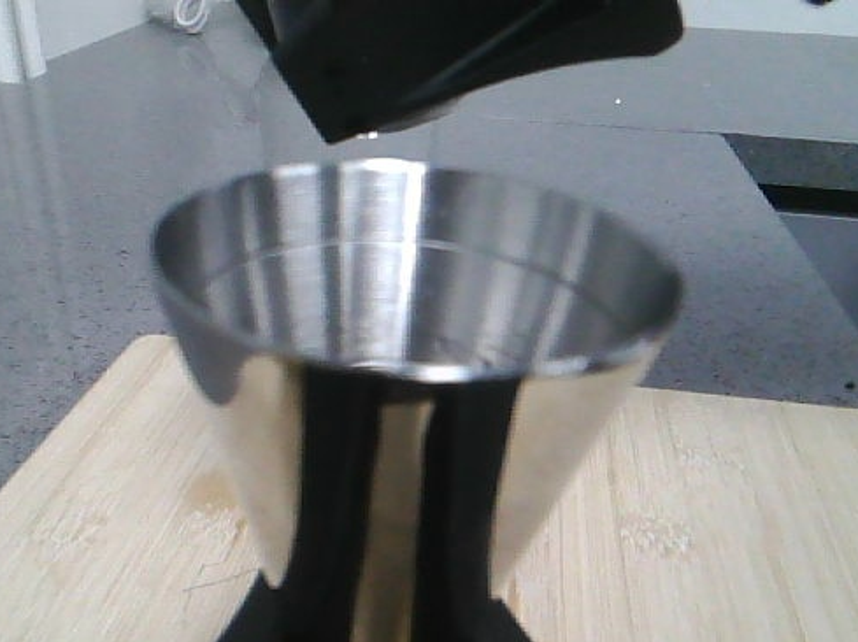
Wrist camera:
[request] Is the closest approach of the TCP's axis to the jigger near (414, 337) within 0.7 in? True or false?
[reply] False
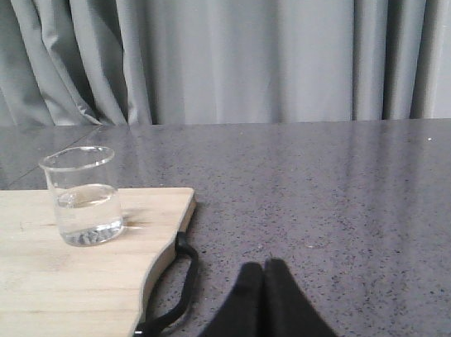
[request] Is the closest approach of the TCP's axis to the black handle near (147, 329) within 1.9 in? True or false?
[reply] False
